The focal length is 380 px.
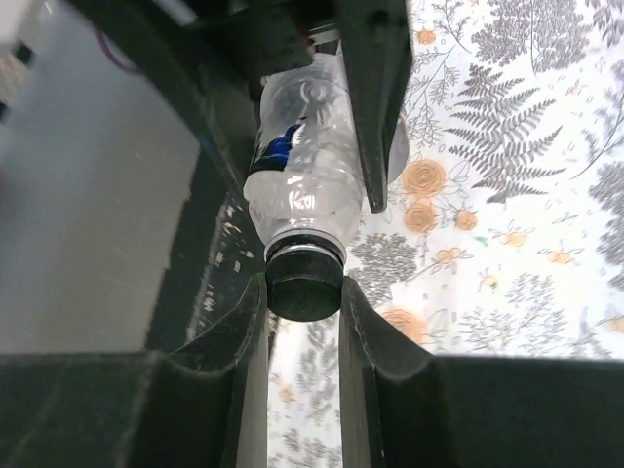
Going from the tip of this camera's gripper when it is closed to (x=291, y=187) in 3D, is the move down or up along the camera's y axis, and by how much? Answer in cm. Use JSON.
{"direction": "up", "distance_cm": 3.9}

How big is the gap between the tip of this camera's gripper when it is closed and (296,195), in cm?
3.6

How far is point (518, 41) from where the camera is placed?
385mm

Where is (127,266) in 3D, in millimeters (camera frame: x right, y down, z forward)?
(-209, 32, 429)

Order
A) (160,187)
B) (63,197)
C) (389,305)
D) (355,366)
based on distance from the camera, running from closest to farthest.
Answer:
(355,366)
(389,305)
(160,187)
(63,197)

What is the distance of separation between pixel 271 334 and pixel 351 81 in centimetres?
9.3

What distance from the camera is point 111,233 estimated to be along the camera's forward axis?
1.487 feet

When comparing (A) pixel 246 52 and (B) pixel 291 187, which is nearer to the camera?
(B) pixel 291 187

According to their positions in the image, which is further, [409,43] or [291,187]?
[409,43]

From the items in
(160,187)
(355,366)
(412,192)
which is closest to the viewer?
(355,366)

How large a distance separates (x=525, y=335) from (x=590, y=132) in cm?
19.1

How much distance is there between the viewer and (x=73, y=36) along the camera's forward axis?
62.3cm

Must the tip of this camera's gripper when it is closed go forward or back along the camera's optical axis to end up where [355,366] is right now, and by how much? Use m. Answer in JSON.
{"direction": "back", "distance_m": 0.066}

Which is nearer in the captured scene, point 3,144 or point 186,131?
point 186,131

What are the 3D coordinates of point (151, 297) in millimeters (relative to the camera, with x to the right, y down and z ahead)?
(-171, 63, 405)

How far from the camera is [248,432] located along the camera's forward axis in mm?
74

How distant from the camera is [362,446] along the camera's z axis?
0.074 m

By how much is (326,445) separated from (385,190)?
23.7 cm

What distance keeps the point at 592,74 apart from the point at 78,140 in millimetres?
612

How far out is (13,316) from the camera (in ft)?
1.491

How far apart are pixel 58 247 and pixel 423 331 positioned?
1.446 feet

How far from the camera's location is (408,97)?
0.399 meters

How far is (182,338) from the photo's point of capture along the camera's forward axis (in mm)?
378

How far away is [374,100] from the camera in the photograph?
14.2 cm

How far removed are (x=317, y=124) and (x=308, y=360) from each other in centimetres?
23.3

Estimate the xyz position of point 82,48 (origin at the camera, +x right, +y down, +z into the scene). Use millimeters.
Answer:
(-366, -303, 603)

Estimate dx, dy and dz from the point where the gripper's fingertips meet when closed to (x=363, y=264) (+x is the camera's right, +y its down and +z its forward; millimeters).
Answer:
(48, 5, 203)
